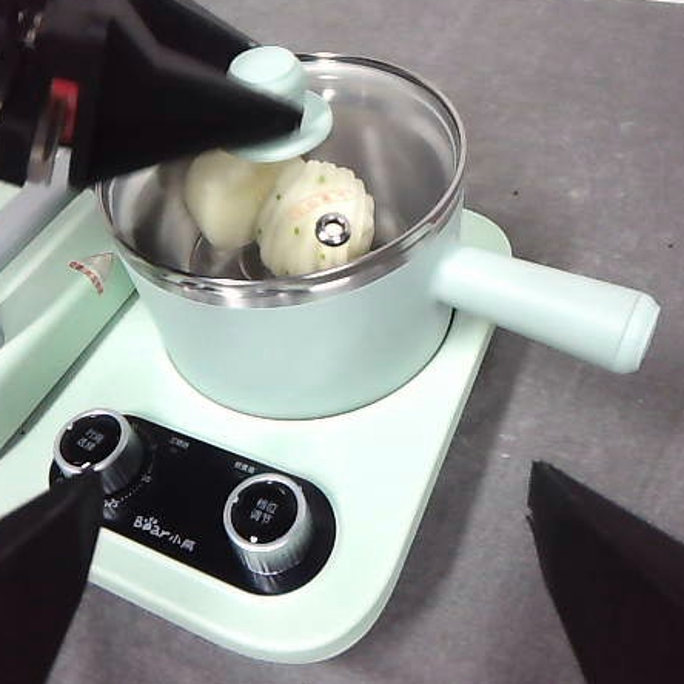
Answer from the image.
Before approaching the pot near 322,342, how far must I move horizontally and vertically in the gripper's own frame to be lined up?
0.3 cm right, then 3.7 cm down
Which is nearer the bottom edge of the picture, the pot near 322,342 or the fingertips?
the fingertips
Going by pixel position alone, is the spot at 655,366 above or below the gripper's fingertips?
above
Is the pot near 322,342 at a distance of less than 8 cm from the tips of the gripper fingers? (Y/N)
N
